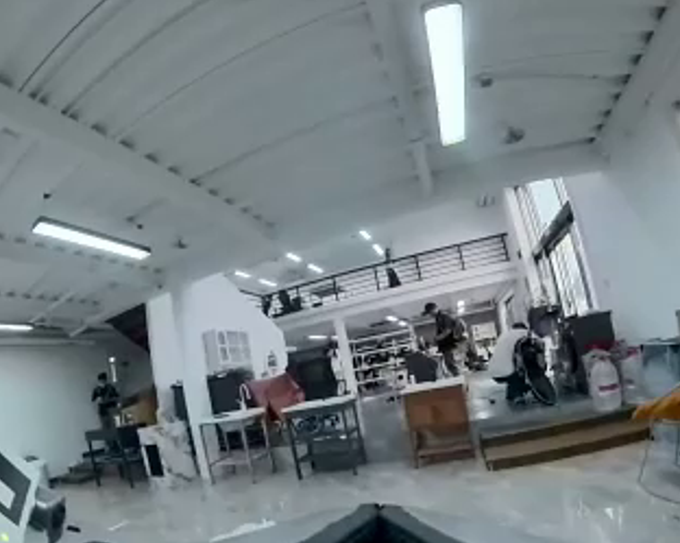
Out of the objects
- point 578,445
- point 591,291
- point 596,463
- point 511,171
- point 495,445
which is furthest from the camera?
point 591,291

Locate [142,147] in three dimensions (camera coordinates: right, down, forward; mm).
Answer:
(-1550, -1022, 2469)

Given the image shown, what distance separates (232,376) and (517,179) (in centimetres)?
434.7

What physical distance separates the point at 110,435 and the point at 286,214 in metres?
4.186

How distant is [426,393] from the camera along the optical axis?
2930mm

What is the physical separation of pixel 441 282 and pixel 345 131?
14.240 feet

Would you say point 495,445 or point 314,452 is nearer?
point 495,445

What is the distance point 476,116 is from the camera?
2.759m

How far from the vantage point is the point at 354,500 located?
2.345 metres

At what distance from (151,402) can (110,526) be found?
2381 mm

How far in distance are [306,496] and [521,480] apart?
6.444 ft

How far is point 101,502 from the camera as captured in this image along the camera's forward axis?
3189mm

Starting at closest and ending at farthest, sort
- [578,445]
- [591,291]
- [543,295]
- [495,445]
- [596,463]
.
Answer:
[596,463] → [578,445] → [495,445] → [591,291] → [543,295]

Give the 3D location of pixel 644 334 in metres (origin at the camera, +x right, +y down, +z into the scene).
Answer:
(3.291, 0.530, 2.675)

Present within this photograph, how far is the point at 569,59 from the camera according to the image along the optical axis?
203.2 centimetres

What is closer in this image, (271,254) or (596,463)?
(596,463)

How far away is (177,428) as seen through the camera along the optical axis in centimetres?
405.6

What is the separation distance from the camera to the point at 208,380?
175.94 inches

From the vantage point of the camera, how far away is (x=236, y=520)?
2.337 metres

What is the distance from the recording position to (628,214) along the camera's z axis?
279.1 cm

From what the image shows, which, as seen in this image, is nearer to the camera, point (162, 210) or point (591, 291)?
point (162, 210)

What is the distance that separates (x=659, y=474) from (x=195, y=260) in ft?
18.185

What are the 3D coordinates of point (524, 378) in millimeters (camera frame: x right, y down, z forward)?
(2199, 1214, 3406)
